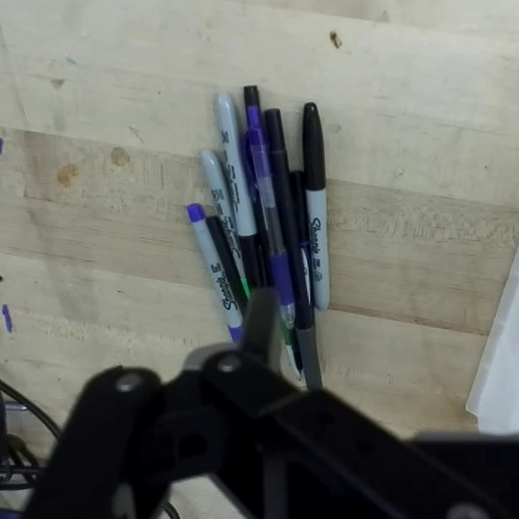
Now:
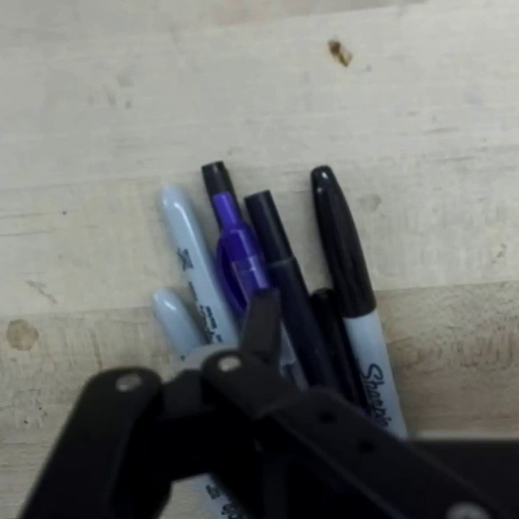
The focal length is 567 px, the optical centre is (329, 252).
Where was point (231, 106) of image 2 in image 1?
[267, 54]
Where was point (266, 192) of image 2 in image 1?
[277, 110]
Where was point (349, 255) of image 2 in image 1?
[315, 156]
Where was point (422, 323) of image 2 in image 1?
[349, 202]
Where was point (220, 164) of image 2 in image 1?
[255, 87]
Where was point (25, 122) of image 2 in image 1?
[146, 34]
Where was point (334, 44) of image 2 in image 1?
[333, 34]
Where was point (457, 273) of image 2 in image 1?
[374, 179]
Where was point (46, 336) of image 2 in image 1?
[134, 161]
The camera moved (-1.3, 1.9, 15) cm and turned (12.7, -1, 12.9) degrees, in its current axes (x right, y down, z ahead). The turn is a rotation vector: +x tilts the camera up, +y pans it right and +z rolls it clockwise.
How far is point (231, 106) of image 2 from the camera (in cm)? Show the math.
Same point in image 1: (267, 54)
Lens distortion: small
Corrected for the turn = (267, 54) rotated by (-12.7, 1, -12.9) degrees = (253, 203)
Disparity in y = 203 − 106 = 97 px
Pixels from centre = 203 − 252 = -49 px
Depth = (focal length × move down − pixels from centre × move ahead) ÷ disparity = (567 × 1.9 − (-49) × 15) ÷ 97 = (1077.3 − (-735)) ÷ 97 = 1812.3 ÷ 97 = 18.7 cm
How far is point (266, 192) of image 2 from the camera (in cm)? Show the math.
Same point in image 1: (277, 110)
Lens distortion: small
Corrected for the turn = (277, 110) rotated by (-12.7, 1, -12.9) degrees = (273, 251)
Disparity in y = 251 − 192 = 59 px
Pixels from centre = 251 − 252 = -1 px
Depth = (focal length × move down − pixels from centre × move ahead) ÷ disparity = (567 × 1.9 − (-1) × 15) ÷ 59 = (1077.3 − (-15)) ÷ 59 = 1092.3 ÷ 59 = 18.5 cm
